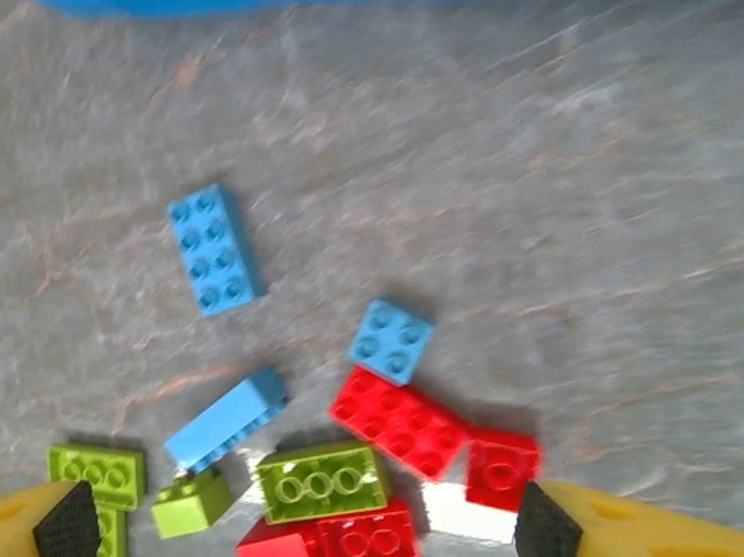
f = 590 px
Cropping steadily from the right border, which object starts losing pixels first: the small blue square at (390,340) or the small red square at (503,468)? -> the small red square
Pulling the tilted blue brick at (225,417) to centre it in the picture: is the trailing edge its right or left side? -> left
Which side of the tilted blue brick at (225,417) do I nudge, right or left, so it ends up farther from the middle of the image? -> right
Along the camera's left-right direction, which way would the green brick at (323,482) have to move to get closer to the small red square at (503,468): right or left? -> right
